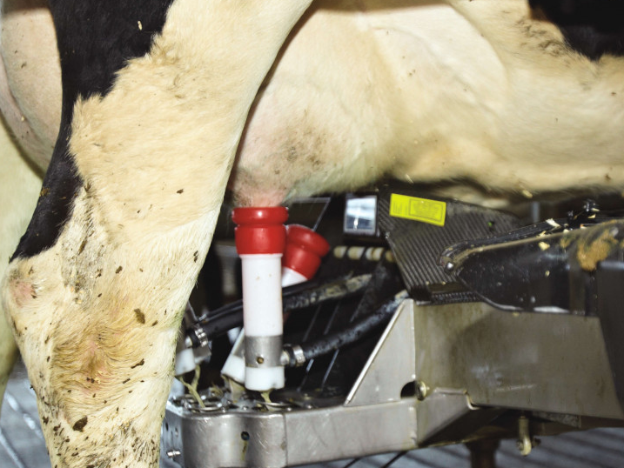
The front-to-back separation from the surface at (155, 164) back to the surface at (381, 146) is 0.27 m.
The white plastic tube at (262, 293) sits 1.42 m from the camera.
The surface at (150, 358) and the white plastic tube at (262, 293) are 0.19 m apart.
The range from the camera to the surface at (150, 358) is 1.27 m.
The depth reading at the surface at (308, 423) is 1.38 m.
